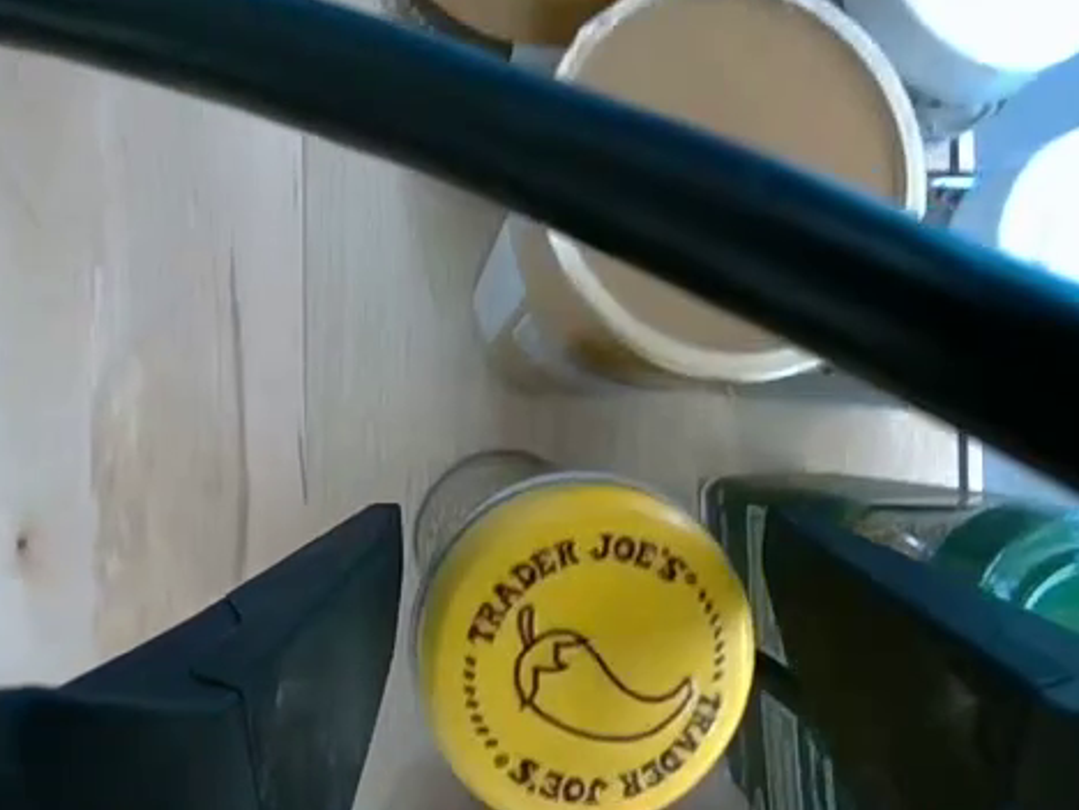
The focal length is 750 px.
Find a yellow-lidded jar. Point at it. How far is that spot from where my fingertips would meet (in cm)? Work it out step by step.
Where the fingertips would meet: at (589, 535), depth ≈ 10.9 cm
Yellow-lidded jar: at (584, 642), depth ≈ 9.8 cm
Forward = object depth - fingertip depth = 9.8 - 10.9 = -1.1 cm
Right of the fingertips ≈ -0.2 cm
Down from the fingertips ≈ 1.2 cm
Total distance = √(forward² + right² + down²) = √((-1.1)² + (-0.2)² + 1.2²) = 1.6 cm
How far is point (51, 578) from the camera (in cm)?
23.4
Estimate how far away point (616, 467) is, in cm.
21.4
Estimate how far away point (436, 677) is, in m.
0.10
